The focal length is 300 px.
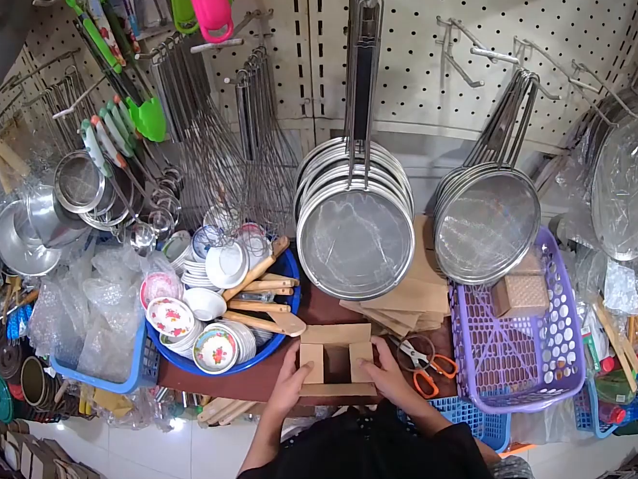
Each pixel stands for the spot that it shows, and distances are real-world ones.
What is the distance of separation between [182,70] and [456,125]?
417mm

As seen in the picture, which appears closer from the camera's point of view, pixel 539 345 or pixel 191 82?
pixel 191 82

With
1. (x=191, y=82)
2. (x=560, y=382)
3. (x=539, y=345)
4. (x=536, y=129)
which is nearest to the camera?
(x=191, y=82)

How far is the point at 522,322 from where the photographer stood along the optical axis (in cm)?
62.0

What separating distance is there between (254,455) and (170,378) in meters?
0.32

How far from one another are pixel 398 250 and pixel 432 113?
0.740ft

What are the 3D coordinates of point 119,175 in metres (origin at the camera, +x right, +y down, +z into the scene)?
(-0.318, -0.101, 0.388)

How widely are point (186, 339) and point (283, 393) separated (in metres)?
0.21

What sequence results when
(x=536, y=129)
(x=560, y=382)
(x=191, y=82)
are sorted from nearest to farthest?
(x=191, y=82) < (x=536, y=129) < (x=560, y=382)

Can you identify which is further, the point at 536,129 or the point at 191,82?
the point at 536,129

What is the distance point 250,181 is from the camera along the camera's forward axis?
1.877ft

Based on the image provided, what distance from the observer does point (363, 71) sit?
0.864 ft

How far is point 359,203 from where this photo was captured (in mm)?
411

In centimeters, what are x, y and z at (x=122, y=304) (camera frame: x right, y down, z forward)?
(-43.8, 14.1, 54.5)

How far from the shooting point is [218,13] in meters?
0.17

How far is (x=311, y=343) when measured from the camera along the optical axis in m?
0.52

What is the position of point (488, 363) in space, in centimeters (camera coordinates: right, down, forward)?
(39.4, 29.1, 57.2)

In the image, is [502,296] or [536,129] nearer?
[536,129]

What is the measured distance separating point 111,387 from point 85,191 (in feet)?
1.43

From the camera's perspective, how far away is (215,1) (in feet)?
0.54

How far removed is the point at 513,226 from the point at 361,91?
0.36 m

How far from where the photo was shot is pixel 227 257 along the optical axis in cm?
50.7

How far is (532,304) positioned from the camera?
0.56 metres
